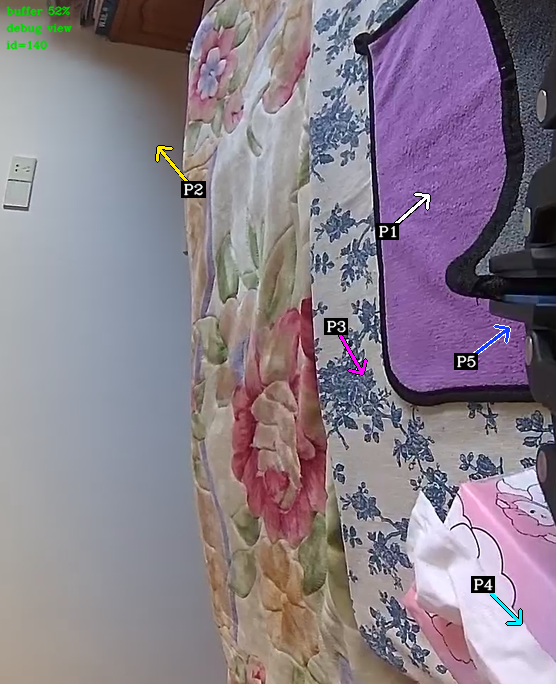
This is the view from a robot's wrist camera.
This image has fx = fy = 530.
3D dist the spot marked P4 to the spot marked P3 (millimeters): 255
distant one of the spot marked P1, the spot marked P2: spot marked P2
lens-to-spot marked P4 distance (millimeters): 146
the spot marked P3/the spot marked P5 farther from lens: spot marked P3
